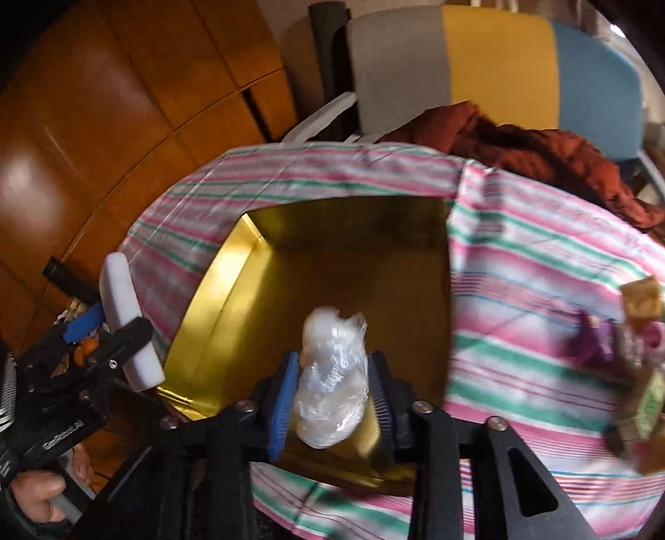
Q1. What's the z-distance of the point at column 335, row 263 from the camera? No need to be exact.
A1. Around 31 cm.

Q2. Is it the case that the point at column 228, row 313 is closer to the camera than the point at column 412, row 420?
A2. No.

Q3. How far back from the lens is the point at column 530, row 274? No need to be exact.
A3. Around 23 cm.

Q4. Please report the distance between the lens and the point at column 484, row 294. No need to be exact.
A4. Around 23 cm.

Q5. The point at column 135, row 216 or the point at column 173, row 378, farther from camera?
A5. The point at column 135, row 216.

